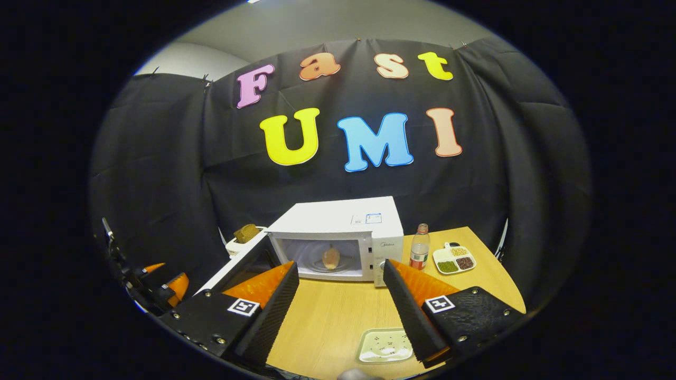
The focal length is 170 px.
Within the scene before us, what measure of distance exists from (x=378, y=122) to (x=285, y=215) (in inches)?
25.10

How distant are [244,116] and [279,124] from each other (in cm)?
25.6

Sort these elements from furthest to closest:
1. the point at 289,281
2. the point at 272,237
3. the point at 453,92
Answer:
the point at 453,92, the point at 272,237, the point at 289,281

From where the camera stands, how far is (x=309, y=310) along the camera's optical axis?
38.2cm

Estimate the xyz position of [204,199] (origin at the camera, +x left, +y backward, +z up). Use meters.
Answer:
(0.809, -0.776, -0.039)

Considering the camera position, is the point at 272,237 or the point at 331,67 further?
the point at 331,67

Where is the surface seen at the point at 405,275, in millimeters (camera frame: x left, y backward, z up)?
(-51, -109, -72)

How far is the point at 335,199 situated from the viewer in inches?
33.80

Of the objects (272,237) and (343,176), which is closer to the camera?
(272,237)

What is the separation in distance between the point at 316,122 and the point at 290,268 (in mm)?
795

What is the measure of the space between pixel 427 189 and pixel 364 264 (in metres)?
0.564

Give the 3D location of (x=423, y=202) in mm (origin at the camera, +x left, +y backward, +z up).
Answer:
(-438, -801, -56)

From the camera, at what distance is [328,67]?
2.185 feet

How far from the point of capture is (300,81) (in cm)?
70.0

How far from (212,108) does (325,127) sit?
81.6 cm

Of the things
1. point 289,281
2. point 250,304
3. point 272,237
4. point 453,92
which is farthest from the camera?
point 453,92

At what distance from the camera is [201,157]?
0.761 metres

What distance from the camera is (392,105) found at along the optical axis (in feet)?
2.315

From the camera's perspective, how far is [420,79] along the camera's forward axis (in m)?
0.631

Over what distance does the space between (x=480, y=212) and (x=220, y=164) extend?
1.571 meters

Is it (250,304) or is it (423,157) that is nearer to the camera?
(250,304)

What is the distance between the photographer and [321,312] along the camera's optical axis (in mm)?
373

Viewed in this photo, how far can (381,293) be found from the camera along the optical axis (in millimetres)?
425
